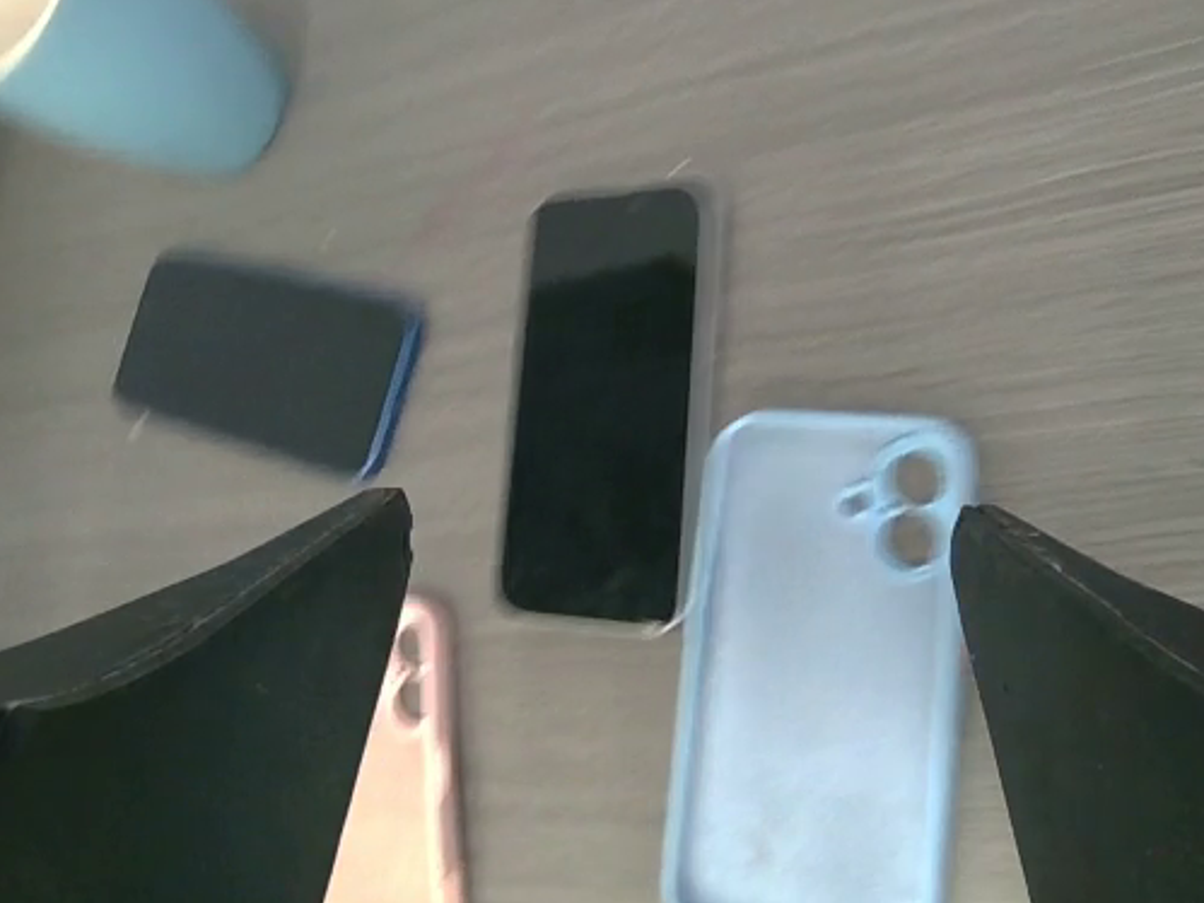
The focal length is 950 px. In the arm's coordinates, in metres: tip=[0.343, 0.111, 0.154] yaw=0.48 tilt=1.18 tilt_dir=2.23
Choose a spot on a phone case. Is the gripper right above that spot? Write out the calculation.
Phone case: pixel (821, 677)
Where the gripper would land: (871, 588)
Error right in the image ≈ -0.015 m
Error up in the image ≈ -0.025 m
Image right, in the arm's axes = (cos(yaw), sin(yaw)) = (cos(0.48), sin(0.48)) = (0.887, 0.462)
Image up, in the arm's axes = (-sin(yaw), cos(yaw)) = (-0.462, 0.887)
Move = error right × image right + error up × image up = -0.015 × (0.887, 0.462) + (-0.025) × (-0.462, 0.887) = (-0.002, -0.029) m
New position = tip + move = (0.343, 0.111) + (-0.002, -0.029) = (0.341, 0.082) m
Distance to move = √((-0.002)² + (-0.029)²) = 0.029 m
Lined up (within 0.02 m)? 0.029 ≥ 0.02, so no
